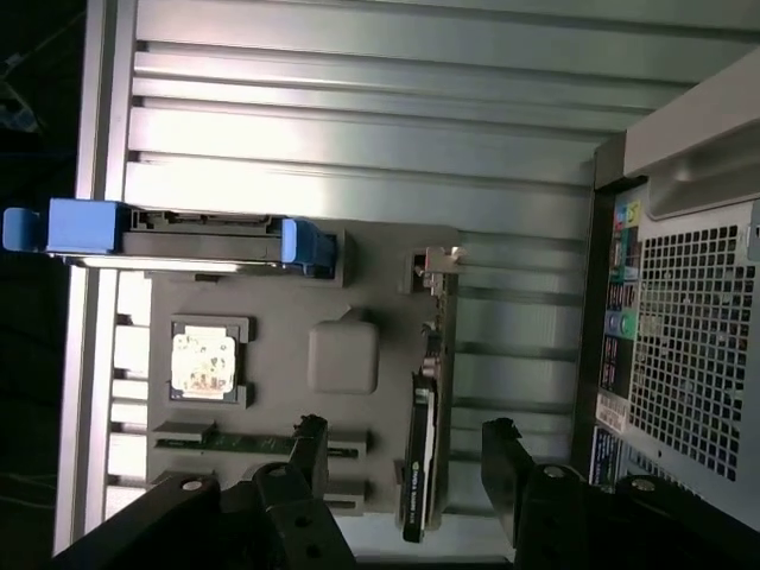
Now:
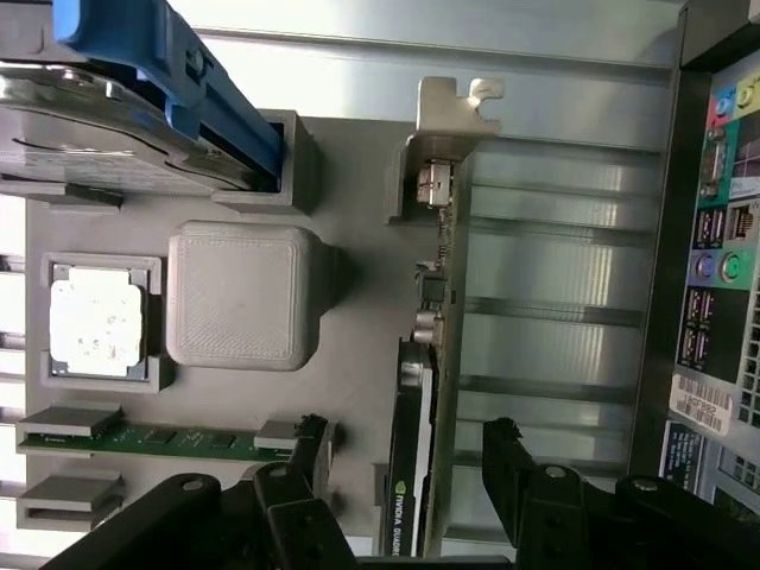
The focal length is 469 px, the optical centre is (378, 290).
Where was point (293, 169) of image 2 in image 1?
[343, 263]
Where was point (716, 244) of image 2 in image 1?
[618, 307]
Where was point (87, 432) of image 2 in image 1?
[198, 438]
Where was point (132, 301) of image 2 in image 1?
[228, 347]
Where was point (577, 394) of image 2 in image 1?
[534, 409]
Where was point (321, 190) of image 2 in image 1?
[355, 270]
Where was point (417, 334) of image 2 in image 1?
[424, 371]
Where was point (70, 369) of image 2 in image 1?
[184, 395]
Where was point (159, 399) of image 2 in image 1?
[244, 415]
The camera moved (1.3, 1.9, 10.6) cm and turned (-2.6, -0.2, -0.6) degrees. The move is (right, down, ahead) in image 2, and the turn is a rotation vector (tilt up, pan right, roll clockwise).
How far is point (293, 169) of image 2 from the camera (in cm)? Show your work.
Same point in image 1: (343, 263)
Lens distortion: small
Without the rotation = (343, 263) rotated by (2.6, 0.2, 0.6) degrees = (345, 241)
Parallax in y = 241 - 169 = 72 px
Pixels from centre = 241 - 290 = -49 px
Depth = (focal length * move down - pixels from centre * move ahead) / parallax = (469 * 1.9 - (-49) * 10.6) / 72 = (891.1 - (-519.4)) / 72 = 1410.5 / 72 = 19.6 cm
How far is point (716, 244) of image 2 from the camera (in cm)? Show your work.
Same point in image 1: (618, 307)
Lens distortion: small
Without the rotation = (618, 307) rotated by (2.6, 0.2, 0.6) degrees = (620, 288)
Parallax in x = 620 - 716 = -96 px
Pixels from centre = 620 - 378 = 242 px
Depth = (focal length * move right - pixels from centre * move ahead) / parallax = (469 * 1.3 - 242 * 10.6) / (-96) = (609.7 - 2565.2) / (-96) = -1955.5 / (-96) = 20.4 cm
